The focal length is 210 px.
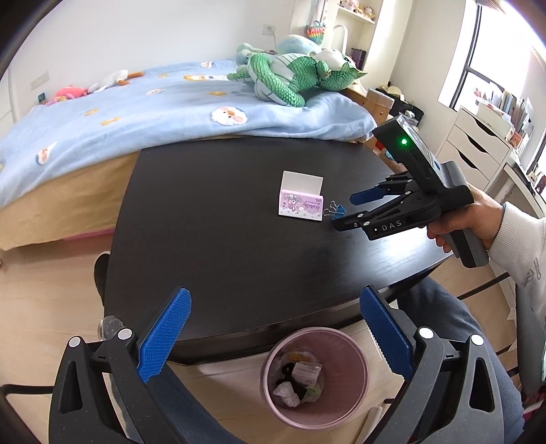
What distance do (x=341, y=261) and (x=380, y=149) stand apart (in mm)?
1587

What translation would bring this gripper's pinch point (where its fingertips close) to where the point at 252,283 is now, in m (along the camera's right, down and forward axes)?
(-0.025, 0.023, 0.096)

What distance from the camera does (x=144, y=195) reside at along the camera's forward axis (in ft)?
0.93

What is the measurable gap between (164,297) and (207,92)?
2.406 feet

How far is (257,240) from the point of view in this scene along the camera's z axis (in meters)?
0.27

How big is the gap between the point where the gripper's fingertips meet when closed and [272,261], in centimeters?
11.8

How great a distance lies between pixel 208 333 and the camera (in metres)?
0.18

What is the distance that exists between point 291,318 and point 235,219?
0.492ft

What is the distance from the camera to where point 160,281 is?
207 millimetres

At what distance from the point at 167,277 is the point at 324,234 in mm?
211

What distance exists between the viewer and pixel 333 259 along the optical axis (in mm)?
264

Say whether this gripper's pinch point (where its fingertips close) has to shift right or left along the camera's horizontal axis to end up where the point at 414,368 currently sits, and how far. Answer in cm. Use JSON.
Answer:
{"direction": "right", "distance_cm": 5.0}

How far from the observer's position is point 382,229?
19.6cm

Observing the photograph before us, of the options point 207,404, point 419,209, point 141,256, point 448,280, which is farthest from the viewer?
point 448,280

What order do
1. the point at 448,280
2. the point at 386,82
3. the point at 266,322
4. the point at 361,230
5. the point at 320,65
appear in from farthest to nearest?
the point at 386,82 → the point at 448,280 → the point at 320,65 → the point at 361,230 → the point at 266,322

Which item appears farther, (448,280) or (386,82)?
(386,82)

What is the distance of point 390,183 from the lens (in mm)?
251

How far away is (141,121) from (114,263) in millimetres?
353

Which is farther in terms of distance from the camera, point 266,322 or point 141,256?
point 141,256

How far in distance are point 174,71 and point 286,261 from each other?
4.437 ft

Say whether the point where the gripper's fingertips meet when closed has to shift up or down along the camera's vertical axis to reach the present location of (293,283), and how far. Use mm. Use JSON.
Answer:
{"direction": "down", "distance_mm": 24}

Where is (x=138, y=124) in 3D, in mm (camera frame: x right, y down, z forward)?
(-315, -246, 359)

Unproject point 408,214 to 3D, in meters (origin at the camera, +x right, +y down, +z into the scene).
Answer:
(0.128, -0.016, 0.172)

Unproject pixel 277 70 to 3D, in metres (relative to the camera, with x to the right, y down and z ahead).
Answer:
(0.006, -0.454, 0.465)

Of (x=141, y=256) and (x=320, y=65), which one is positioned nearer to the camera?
(x=141, y=256)

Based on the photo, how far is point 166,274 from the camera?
0.21 m

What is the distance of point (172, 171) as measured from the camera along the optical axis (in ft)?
1.08
